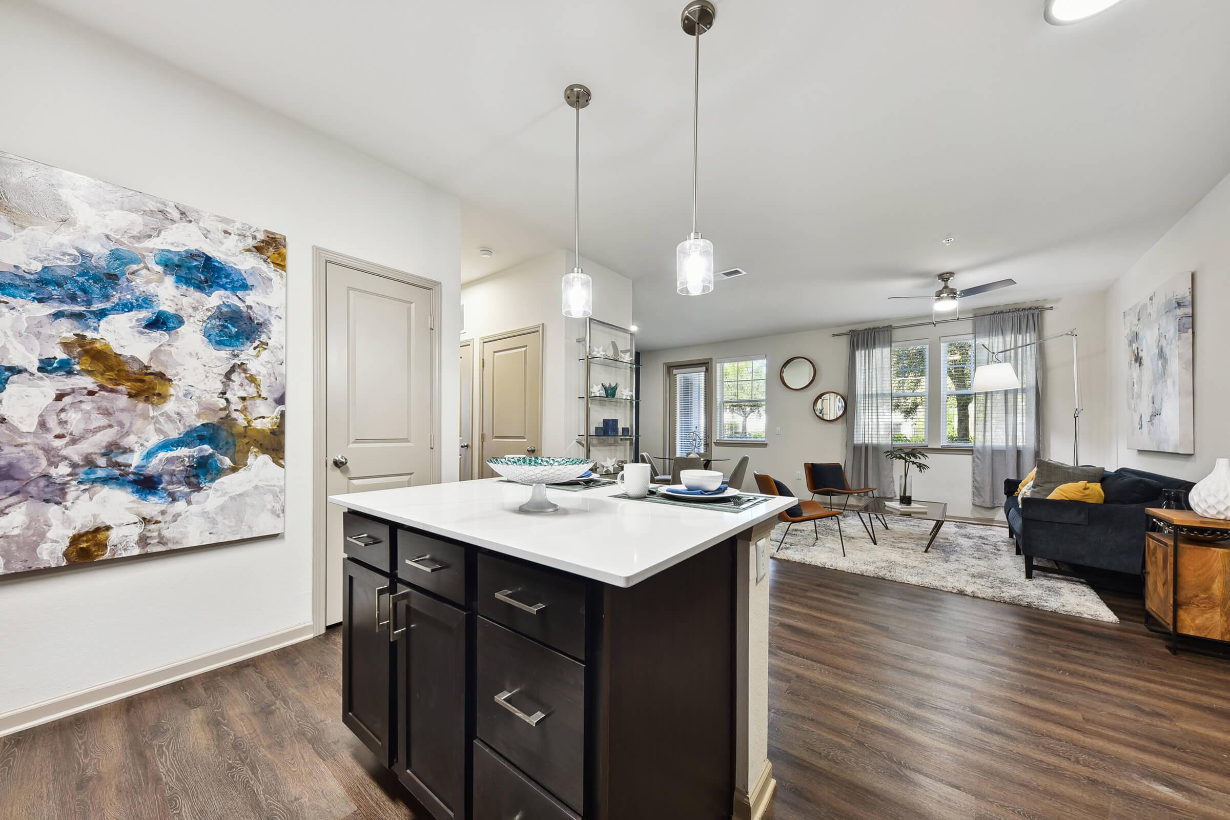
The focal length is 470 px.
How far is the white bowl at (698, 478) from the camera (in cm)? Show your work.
Edge pixels: (680, 477), (722, 481)
Real size ≈ 14.4 cm
Size in the image = √((722 - 680)² + (481 - 477)²) = 42 px
Distance = focal length × real size / size in the image = 470 × 14.4 / 42 = 161.1 cm
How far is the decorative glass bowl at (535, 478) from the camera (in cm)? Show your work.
Edge pixels: (487, 460), (592, 465)
Real size ≈ 30.9 cm
Size in the image = √((592 - 487)² + (465 - 460)²) = 105 px
Distance = focal length × real size / size in the image = 470 × 30.9 / 105 = 138.3 cm
